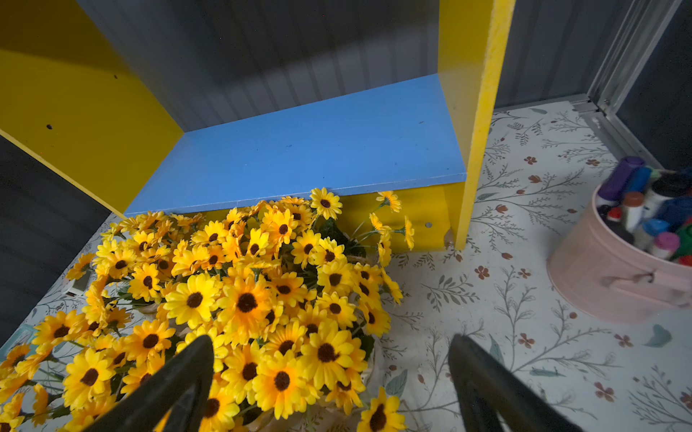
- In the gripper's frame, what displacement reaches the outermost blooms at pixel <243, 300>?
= Left by 68 mm, down by 44 mm, forward by 67 mm.
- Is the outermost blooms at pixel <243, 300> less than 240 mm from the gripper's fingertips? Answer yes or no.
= Yes.
